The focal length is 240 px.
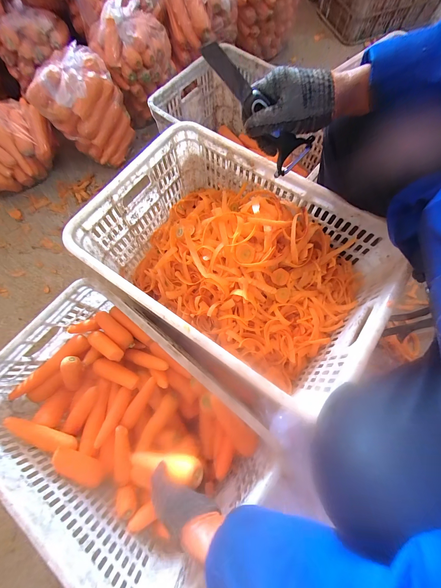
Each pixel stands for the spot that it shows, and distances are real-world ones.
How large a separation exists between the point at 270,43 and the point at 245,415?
4.925 feet

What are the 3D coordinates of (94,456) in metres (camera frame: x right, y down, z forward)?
(-0.280, 0.363, 0.528)

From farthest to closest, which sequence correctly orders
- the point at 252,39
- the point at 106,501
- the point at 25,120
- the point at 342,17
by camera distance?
the point at 342,17, the point at 252,39, the point at 25,120, the point at 106,501

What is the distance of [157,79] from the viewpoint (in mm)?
922

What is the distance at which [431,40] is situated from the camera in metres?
0.267

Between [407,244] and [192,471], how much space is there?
0.510m

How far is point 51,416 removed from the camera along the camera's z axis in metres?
0.543

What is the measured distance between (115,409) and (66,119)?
2.984ft

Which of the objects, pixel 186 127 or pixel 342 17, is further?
pixel 342 17

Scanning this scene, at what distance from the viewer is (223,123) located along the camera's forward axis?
3.189 feet

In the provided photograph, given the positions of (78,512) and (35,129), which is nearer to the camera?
(78,512)

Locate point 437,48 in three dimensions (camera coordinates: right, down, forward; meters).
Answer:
(0.245, -0.277, 0.267)

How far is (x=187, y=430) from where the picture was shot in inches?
22.59

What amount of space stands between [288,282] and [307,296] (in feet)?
0.184

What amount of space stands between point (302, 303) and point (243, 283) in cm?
15.6

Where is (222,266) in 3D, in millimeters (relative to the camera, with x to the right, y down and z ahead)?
(6, -67, 581)

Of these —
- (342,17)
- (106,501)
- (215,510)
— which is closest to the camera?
(215,510)

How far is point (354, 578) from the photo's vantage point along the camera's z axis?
20.6 cm

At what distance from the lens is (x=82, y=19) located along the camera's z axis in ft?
3.356

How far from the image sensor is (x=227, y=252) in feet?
1.936

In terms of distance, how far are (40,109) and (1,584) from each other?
1331 millimetres

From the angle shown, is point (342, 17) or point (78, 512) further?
point (342, 17)

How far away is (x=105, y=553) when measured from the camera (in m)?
0.417
